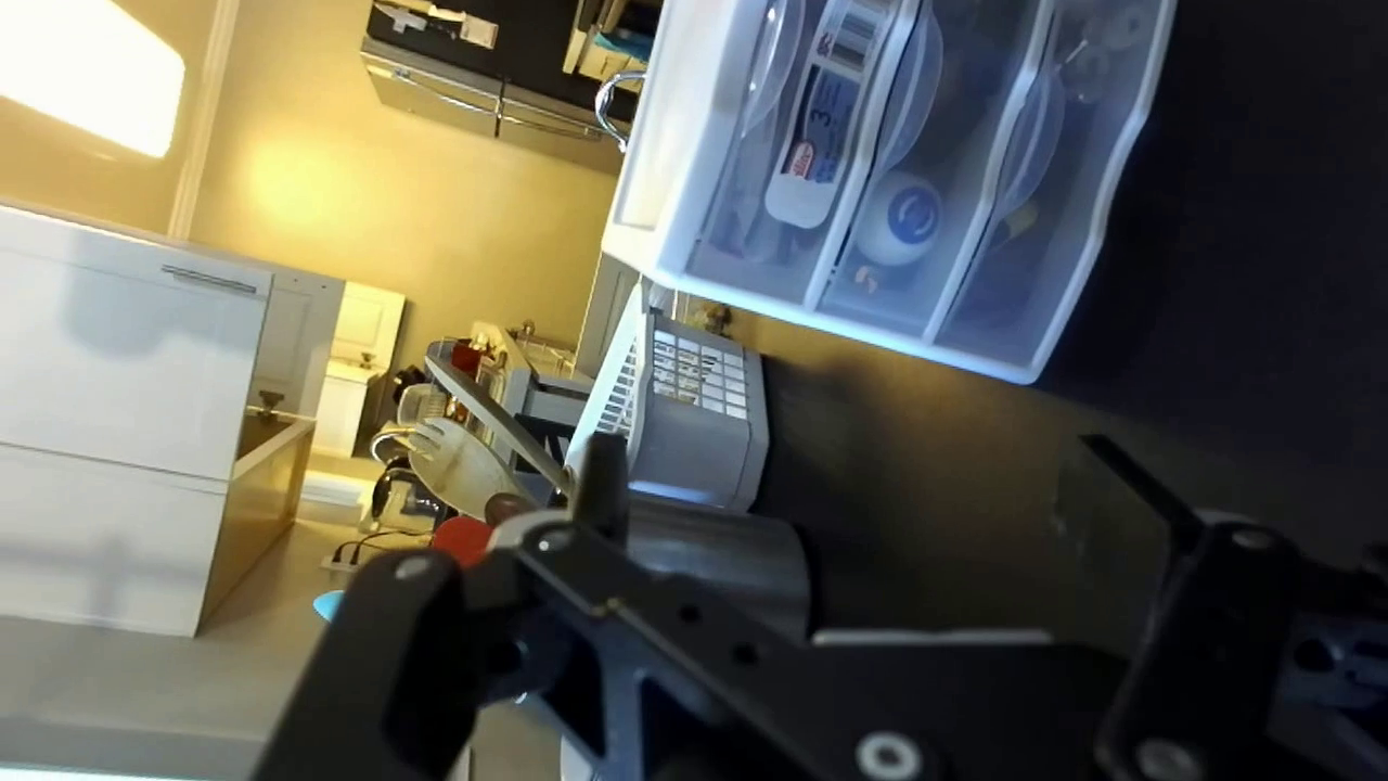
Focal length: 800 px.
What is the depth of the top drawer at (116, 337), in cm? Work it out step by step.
Actual size ~ 41.6 cm
Edges: (93, 457), (136, 238)
Size in pixels = sqrt((136 - 93)**2 + (457 - 238)**2) = 223 px
Distance from the camera = focal length * actual size / size in pixels = 800 * 41.6 / 223 = 149.2 cm
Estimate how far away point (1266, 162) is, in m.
0.251
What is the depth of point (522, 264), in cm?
386.5
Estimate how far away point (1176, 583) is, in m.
0.099
